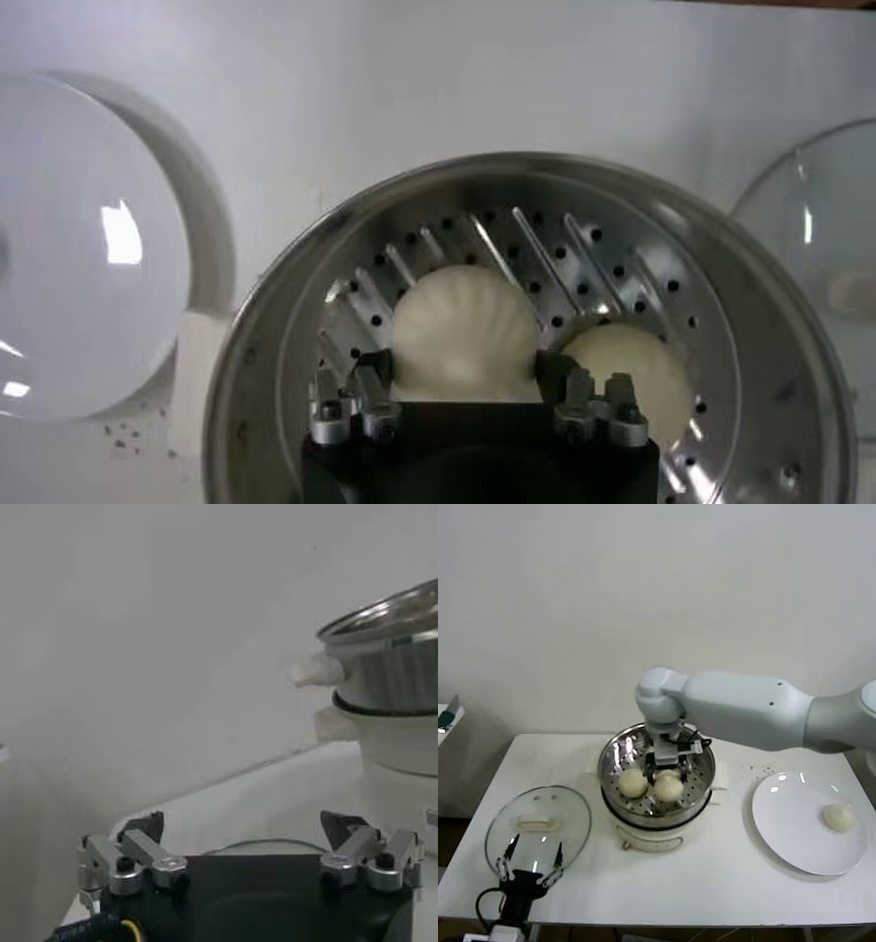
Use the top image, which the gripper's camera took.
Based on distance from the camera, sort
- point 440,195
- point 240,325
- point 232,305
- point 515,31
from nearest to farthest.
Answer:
point 240,325 < point 440,195 < point 515,31 < point 232,305

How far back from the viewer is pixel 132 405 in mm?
456

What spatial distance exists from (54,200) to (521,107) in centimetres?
44.2

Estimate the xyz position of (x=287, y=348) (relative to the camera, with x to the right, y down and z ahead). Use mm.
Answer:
(-95, 55, 276)

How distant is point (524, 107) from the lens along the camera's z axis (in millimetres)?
396

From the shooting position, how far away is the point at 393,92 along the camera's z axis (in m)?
0.398

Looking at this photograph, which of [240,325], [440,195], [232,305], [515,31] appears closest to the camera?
[240,325]

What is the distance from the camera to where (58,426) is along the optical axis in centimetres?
46.4

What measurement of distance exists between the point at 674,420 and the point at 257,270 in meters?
0.360

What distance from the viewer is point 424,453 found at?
142 millimetres

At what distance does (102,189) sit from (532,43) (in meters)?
0.412

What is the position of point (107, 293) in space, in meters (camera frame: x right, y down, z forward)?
(-0.323, 0.035, 0.433)

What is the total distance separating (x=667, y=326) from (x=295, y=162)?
327 millimetres

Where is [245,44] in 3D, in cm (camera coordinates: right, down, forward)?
(-17.4, -18.7, 39.7)

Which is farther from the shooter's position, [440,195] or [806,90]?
[806,90]

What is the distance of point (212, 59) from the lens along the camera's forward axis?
1.314 ft

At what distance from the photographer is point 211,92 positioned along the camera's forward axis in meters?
0.405

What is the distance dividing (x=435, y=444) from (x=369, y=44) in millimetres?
353

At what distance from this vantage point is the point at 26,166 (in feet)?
1.377

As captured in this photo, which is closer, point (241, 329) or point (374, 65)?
point (241, 329)

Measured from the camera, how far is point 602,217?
259 millimetres

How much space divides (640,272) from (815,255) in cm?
25.9

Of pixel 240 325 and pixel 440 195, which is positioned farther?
pixel 440 195
